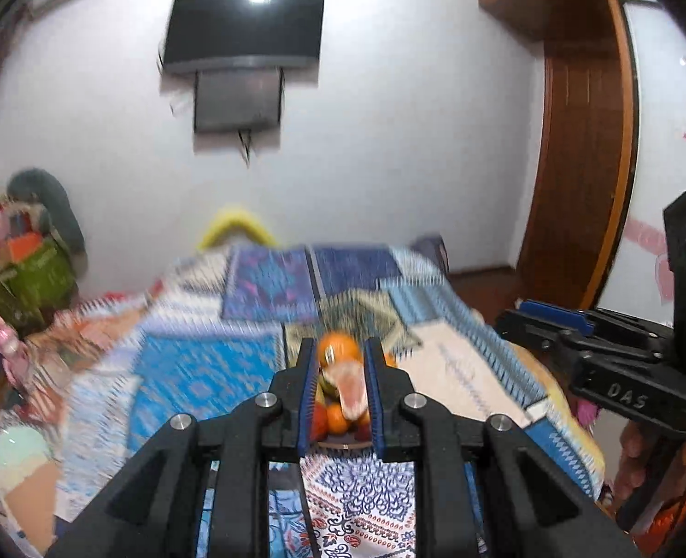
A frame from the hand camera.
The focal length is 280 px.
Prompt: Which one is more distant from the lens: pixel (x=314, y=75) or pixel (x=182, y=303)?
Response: Pixel (x=314, y=75)

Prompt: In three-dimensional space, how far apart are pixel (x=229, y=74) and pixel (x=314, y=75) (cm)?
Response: 40.4 centimetres

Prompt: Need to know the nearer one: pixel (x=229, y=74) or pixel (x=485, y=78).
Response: Pixel (x=229, y=74)

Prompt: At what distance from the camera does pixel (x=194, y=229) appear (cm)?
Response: 123.5 centimetres

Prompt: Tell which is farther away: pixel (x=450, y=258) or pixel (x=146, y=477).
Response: Pixel (x=450, y=258)

